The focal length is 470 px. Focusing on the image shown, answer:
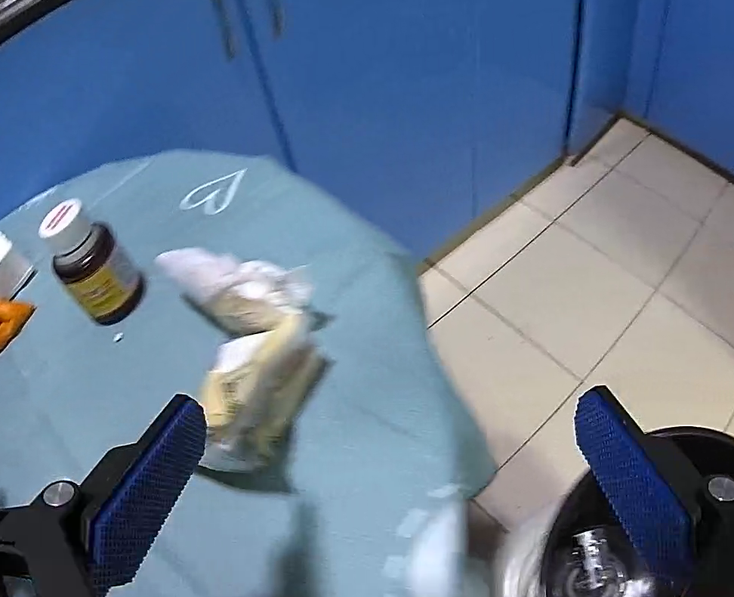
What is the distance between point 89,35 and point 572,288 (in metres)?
0.95

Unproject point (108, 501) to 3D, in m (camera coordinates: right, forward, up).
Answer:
(-0.048, 0.070, -0.038)

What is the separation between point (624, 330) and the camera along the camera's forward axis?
2.747 feet

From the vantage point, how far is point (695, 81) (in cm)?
92.9

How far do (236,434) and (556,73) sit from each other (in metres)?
1.02

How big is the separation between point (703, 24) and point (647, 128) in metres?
0.43

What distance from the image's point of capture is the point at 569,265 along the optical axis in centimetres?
95.3

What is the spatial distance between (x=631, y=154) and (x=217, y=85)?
45.96 inches

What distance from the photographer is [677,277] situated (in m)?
0.88

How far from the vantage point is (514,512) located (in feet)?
2.23

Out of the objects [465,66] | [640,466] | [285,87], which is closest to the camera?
[640,466]

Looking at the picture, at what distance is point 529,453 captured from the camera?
0.74 m

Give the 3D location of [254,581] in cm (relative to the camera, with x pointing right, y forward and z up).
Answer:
(-4.5, 15.6, -11.3)

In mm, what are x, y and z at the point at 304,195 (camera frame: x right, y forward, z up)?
(-41, 295, 67)

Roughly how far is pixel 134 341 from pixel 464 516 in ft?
0.64

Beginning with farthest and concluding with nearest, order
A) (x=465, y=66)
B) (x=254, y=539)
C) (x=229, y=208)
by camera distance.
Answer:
(x=465, y=66) → (x=229, y=208) → (x=254, y=539)

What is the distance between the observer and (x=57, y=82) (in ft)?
1.15

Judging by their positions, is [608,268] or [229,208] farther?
[608,268]

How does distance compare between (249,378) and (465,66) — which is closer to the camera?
(249,378)

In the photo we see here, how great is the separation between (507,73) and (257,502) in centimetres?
84.7

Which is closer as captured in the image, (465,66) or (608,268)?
(465,66)

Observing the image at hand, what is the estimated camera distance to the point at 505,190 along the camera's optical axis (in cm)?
103.3

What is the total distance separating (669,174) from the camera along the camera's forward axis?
107.4 centimetres
